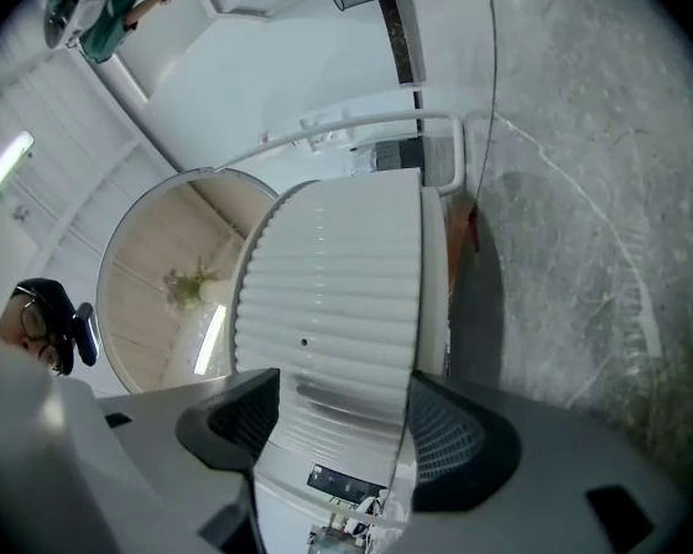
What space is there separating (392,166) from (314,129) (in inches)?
34.52

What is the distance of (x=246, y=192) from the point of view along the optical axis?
2.057 metres

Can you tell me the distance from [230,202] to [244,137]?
1.081 metres

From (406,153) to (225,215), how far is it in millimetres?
2703

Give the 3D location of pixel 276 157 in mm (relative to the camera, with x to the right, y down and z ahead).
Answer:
(-565, -979, 1337)

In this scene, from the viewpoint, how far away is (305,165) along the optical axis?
1623mm

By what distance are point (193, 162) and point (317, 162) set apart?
63.15 inches

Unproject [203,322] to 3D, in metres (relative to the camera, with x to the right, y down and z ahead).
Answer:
(-2.135, 0.658, 2.345)

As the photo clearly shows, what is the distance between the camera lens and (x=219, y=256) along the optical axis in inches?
96.18

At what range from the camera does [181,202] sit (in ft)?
6.403

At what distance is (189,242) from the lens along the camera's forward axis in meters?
2.152

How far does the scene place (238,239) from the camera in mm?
2725

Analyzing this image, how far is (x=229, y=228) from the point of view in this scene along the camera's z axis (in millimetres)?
2533

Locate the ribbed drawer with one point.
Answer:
(334, 285)

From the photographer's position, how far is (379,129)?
3.177 feet
